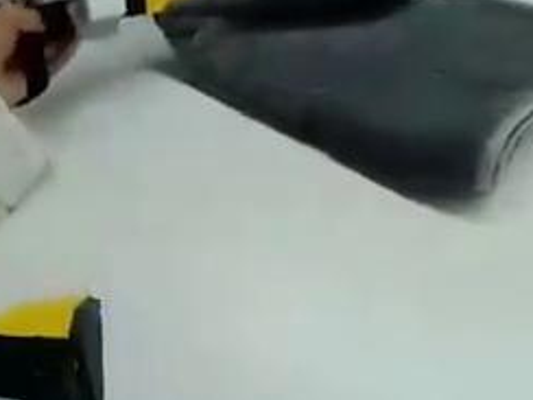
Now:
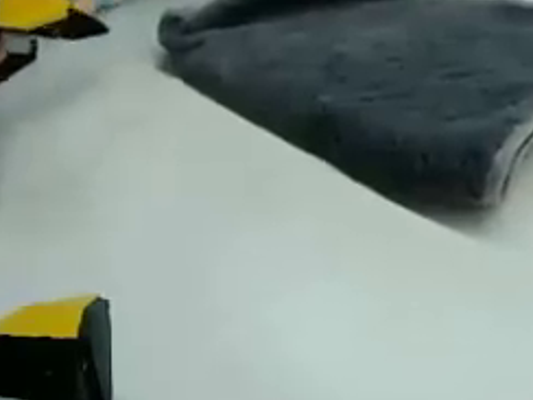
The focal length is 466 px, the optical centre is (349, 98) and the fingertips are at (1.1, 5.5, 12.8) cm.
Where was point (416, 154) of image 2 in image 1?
[409, 144]
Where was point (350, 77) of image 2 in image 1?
[345, 71]
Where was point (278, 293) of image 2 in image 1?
[276, 278]
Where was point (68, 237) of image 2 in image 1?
[62, 231]
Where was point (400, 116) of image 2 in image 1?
[394, 109]
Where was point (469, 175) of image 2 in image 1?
[461, 165]
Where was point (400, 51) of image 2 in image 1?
[394, 47]
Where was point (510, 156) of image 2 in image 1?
[499, 146]
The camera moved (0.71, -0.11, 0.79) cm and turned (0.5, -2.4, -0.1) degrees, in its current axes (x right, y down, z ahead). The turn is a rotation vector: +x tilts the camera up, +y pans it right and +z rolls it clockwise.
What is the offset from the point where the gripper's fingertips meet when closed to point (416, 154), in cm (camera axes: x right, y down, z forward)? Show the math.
Same point in image 1: (409, 144)
Lens distortion: small
Without the rotation = (409, 144) rotated by (-0.5, 2.4, 0.1) degrees = (429, 149)
Parallax in x = 429 - 416 = 13 px
Pixels from centre = 429 - 349 = 80 px
Depth = (focal length · move right - pixels from centre · move ahead) / parallax = (466 · 0.71 - 80 · 0.79) / 13 = (330.86 - 63.2) / 13 = 267.66 / 13 = 20.6 cm
Right of the camera = (x - centre x) · depth / focal length = (416 - 349) · 20.6 / 466 = 3.0 cm
Down from the camera = (y - centre y) · depth / focal length = (154 - 98) · 20.6 / 466 = 2.5 cm
From the fingertips = (right, down, depth) - fingertips = (3.0, 2.5, 20.6) - (1.1, 5.5, 12.8) = (1.9, -3.0, 7.8) cm
Between the fingers? no
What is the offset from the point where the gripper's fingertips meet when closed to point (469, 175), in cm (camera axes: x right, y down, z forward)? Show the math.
Same point in image 1: (461, 165)
Lens distortion: too large to triangulate
Depth ≈ 19.5 cm
Right of the camera ≈ 5.2 cm
Down from the camera ≈ 3.3 cm
From the fingertips = (right, down, depth) - fingertips = (5.2, 3.3, 19.5) - (1.1, 5.5, 12.8) = (4.1, -2.2, 6.7) cm
Between the fingers? no
